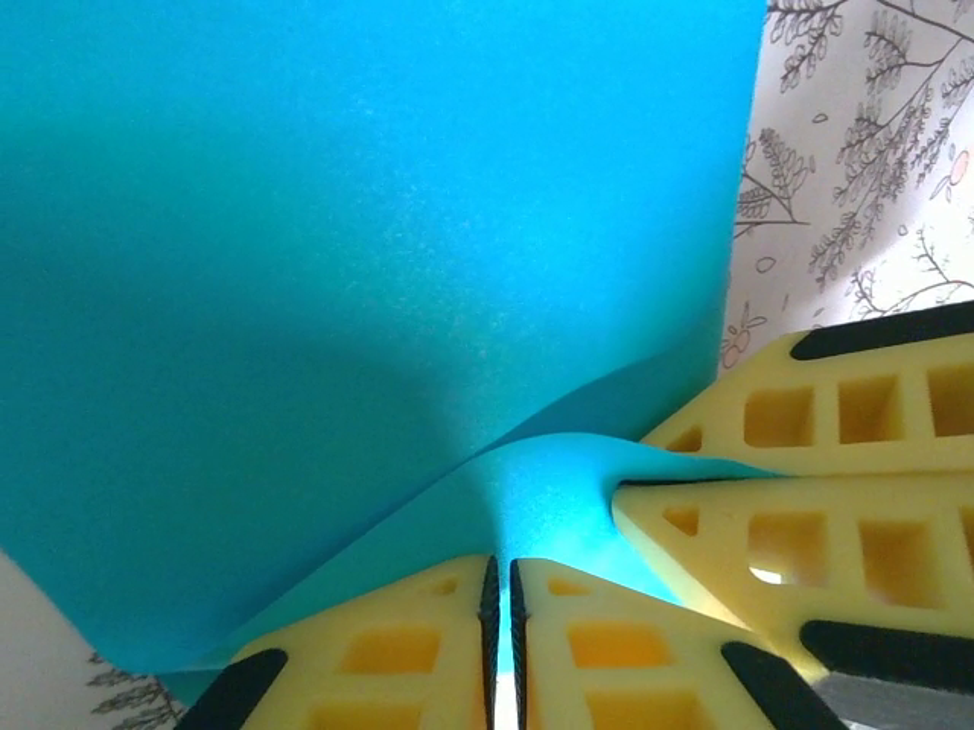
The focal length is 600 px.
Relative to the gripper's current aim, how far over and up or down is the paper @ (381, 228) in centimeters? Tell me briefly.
That's 1.4 centimetres to the left and 5.7 centimetres up.
